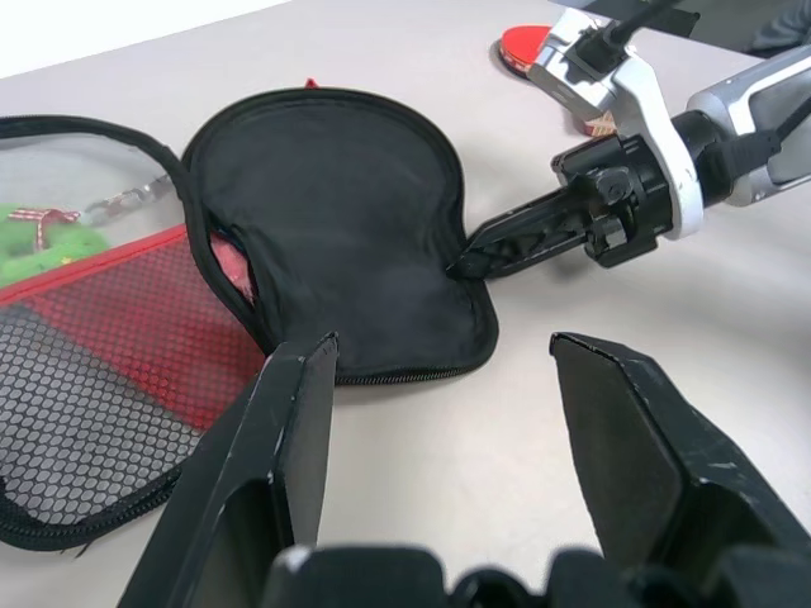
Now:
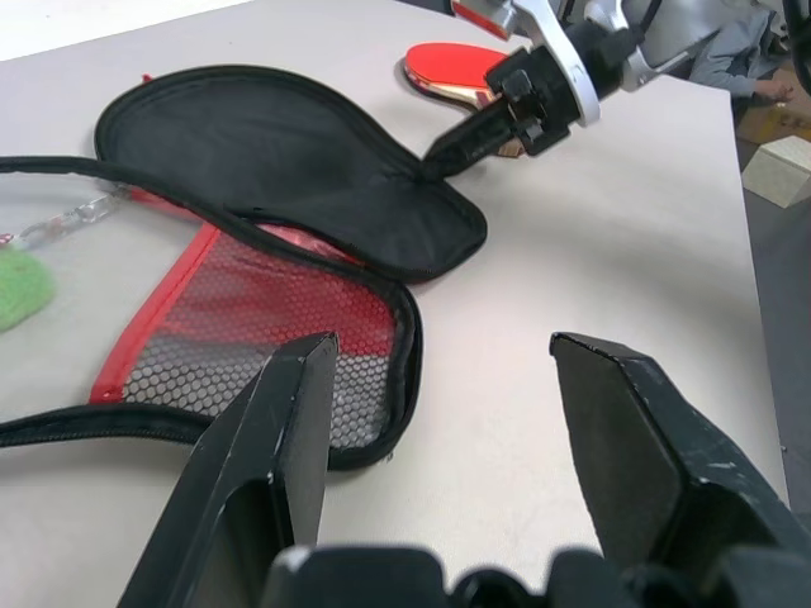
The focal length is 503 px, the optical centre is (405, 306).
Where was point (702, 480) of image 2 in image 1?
on the gripper
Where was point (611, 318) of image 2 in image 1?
[696, 282]
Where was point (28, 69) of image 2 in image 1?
[154, 53]
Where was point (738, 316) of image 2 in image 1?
out of view
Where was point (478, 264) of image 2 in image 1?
hidden
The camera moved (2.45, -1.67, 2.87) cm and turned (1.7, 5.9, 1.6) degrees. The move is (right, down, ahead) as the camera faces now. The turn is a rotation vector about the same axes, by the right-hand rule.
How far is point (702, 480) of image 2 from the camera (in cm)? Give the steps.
In image 1: it moves with the camera, so can't triangulate
Depth ≈ 6.1 cm
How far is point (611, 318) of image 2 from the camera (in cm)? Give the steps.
In image 1: (696, 282)
Lens distortion: small
Corrected for the turn = (696, 282) rotated by (-1.7, -5.9, -1.6) degrees = (630, 291)
Parallax in y = 291 - 318 = -27 px
Pixels from centre = 291 - 306 = -15 px
Depth = (focal length × move down - pixels from centre × move ahead) / parallax = (503 × (-1.67) - (-15) × 2.87) / (-27) = (-840.01 - (-43.05)) / (-27) = -796.96 / (-27) = 29.5 cm
